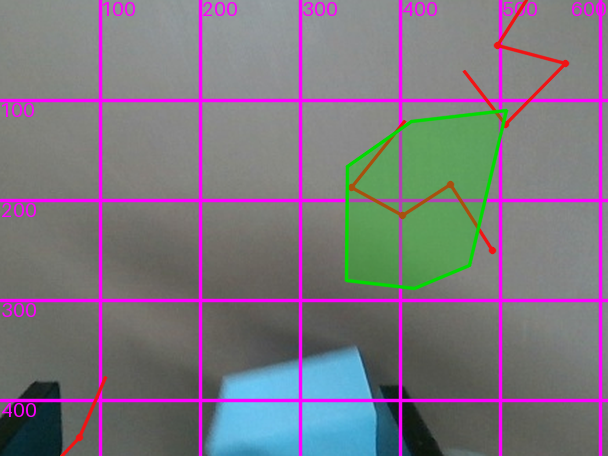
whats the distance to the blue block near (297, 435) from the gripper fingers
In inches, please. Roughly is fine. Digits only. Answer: 1
